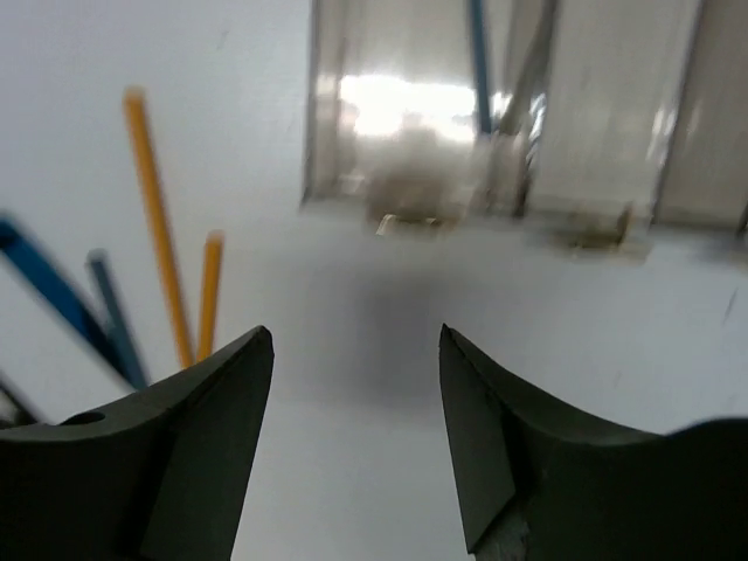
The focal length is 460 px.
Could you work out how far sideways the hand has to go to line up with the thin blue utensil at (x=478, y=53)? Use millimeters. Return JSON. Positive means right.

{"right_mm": 52}

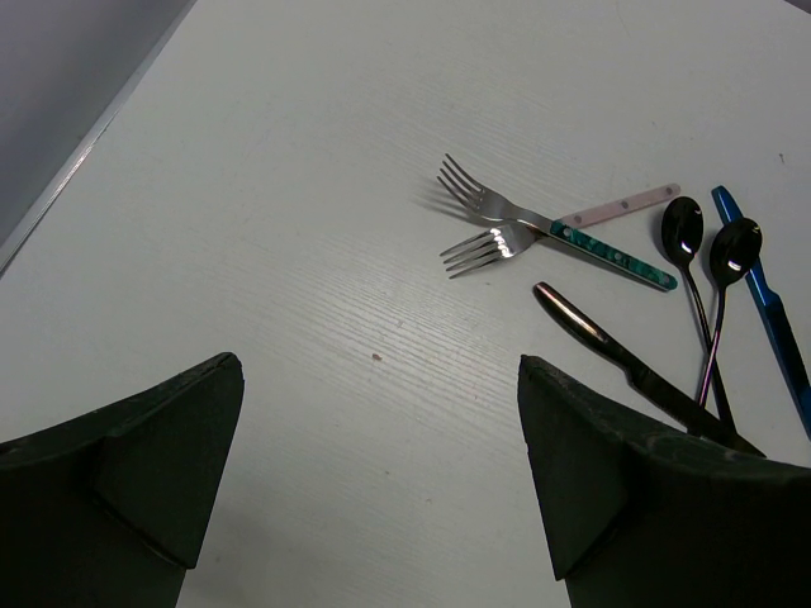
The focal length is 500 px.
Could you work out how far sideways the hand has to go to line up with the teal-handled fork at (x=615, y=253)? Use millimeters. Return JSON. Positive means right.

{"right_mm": 172}

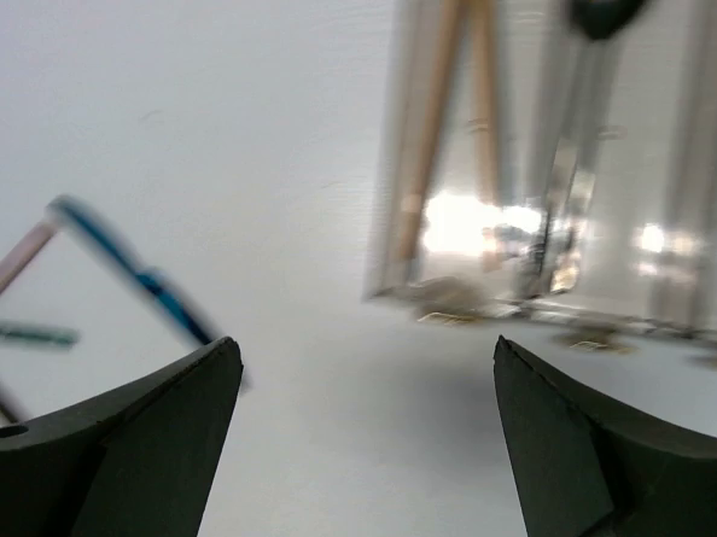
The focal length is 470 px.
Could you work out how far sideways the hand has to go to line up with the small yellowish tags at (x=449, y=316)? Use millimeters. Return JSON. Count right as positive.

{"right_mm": 47}

